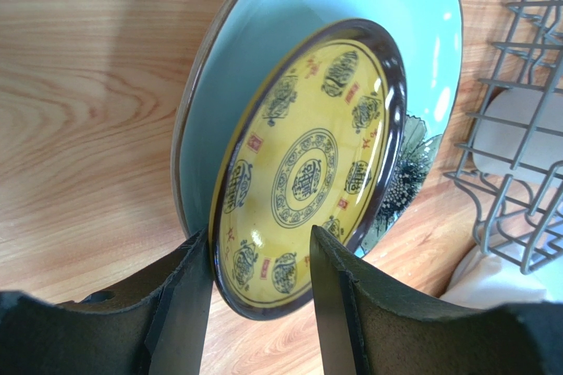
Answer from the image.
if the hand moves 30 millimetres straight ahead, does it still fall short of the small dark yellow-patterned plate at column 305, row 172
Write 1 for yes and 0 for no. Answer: 1
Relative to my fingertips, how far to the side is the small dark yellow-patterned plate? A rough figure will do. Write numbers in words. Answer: Right by twenty-two millimetres.
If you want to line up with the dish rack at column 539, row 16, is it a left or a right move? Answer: Right.
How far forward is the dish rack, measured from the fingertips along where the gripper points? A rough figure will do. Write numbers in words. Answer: Two hundred forty-three millimetres.
